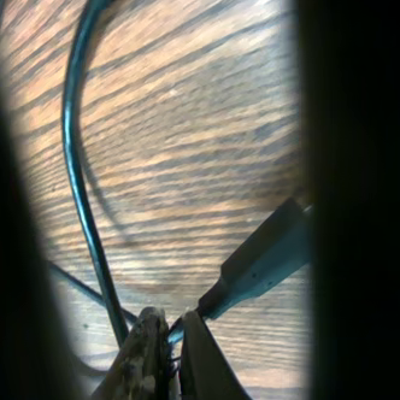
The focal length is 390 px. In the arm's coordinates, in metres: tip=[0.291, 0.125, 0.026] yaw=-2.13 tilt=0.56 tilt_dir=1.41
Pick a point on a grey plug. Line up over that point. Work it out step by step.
Grey plug: at (267, 260)
Going straight down, the gripper lands at: (238, 237)
Gap right in the image ≈ 0.010 m
Gap up in the image ≈ 0.001 m
Image right, in the arm's axes = (cos(yaw), sin(yaw)) = (cos(-2.13), sin(-2.13)) = (-0.531, -0.848)
Image up, in the arm's axes = (-sin(yaw), cos(yaw)) = (0.848, -0.531)
Move = gap right * image right + gap up * image up = 0.010 * (-0.531, -0.848) + 0.001 * (0.848, -0.531) = (-0.004, -0.009) m
Goal = tip + move = (0.291, 0.125) + (-0.004, -0.009) = (0.287, 0.116) m
Distance to move = sqrt((-0.004)^2 + (-0.009)^2) = 0.010 m
Lined up to begin with (within 0.02 m)? 0.010 < 0.02, so yes
